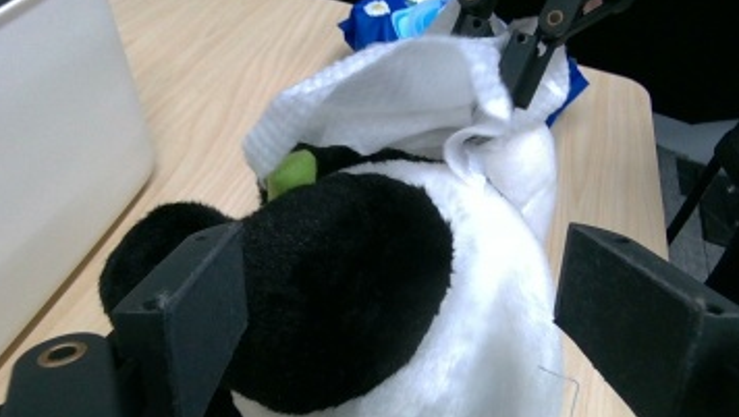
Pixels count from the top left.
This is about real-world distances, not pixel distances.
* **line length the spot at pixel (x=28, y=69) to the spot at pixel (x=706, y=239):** 1580 mm
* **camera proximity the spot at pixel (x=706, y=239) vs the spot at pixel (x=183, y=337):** the spot at pixel (x=183, y=337)
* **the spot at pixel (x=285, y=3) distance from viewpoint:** 495 mm
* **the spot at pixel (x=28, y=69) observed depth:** 188 mm
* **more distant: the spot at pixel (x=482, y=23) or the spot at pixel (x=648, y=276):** the spot at pixel (x=482, y=23)
